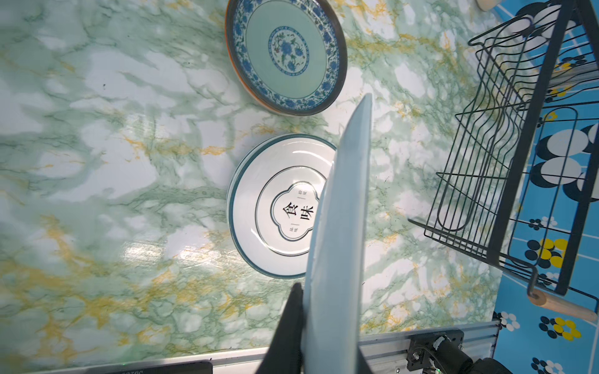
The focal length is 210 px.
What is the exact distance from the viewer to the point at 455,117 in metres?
0.463

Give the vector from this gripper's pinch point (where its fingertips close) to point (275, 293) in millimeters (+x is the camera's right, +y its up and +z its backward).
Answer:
(-51, -116, -219)

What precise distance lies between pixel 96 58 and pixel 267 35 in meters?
0.171

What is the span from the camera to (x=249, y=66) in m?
0.233

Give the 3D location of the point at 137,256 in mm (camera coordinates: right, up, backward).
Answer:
(-192, -84, -233)

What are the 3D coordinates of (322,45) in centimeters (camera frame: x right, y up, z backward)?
(1.7, 16.2, -27.9)

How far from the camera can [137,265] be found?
234mm

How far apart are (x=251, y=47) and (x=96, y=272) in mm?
280

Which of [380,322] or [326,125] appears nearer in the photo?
[326,125]

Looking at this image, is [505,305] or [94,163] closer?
[94,163]

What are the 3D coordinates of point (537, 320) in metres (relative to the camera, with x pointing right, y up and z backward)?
(0.646, -0.388, -0.593)

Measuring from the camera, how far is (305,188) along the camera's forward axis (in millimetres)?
317

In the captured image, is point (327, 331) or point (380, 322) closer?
point (327, 331)

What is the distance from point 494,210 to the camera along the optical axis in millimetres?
572

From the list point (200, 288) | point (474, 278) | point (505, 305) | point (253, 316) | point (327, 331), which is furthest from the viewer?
point (505, 305)

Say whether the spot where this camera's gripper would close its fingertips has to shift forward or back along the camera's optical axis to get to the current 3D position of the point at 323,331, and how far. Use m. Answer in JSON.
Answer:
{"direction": "back", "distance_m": 0.034}

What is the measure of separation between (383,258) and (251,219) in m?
0.275

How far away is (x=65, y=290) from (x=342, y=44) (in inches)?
15.86

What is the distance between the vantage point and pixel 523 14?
517mm

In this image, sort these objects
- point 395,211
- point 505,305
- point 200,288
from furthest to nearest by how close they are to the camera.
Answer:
point 505,305, point 395,211, point 200,288

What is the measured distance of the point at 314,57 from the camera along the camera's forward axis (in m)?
0.275

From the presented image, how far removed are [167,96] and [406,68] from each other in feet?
1.252

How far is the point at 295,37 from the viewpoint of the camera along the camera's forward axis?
26.1 cm

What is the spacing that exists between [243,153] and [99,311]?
221 mm

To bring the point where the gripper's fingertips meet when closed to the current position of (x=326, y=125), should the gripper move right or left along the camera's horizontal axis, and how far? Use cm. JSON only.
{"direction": "right", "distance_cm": 2.6}

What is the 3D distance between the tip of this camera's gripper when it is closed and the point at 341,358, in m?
0.040

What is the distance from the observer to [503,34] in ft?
1.682
